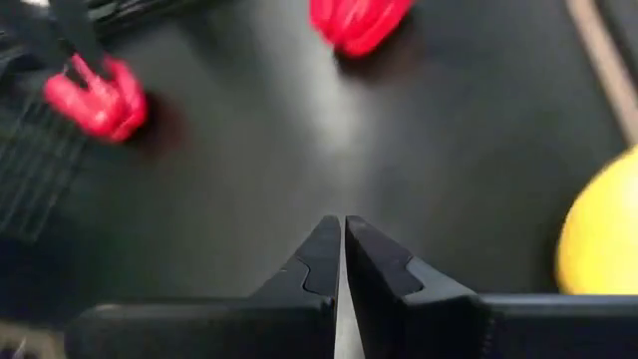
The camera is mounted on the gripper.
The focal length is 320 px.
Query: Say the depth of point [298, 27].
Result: approx. 29.5 centimeters
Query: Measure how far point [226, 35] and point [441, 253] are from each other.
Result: approx. 28.6 centimeters
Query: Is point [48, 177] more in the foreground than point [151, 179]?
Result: no
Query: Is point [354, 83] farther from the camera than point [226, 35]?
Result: no
